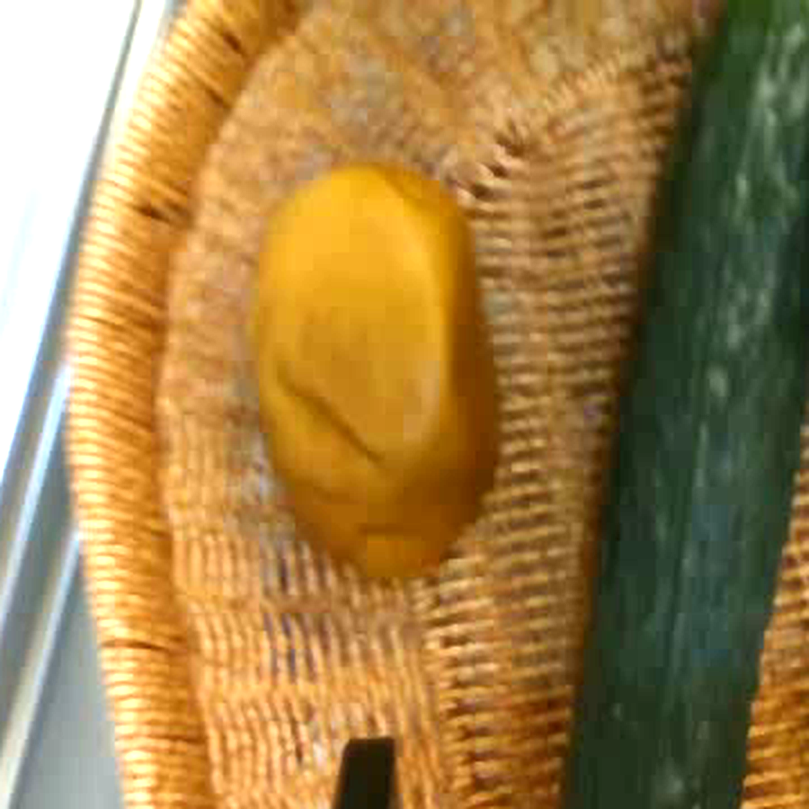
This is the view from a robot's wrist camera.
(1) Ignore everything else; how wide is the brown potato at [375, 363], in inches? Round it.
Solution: 2 inches
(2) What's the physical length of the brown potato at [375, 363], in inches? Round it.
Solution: 4 inches
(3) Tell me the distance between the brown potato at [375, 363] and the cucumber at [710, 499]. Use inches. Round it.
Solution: 3 inches
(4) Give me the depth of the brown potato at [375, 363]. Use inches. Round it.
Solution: 11 inches
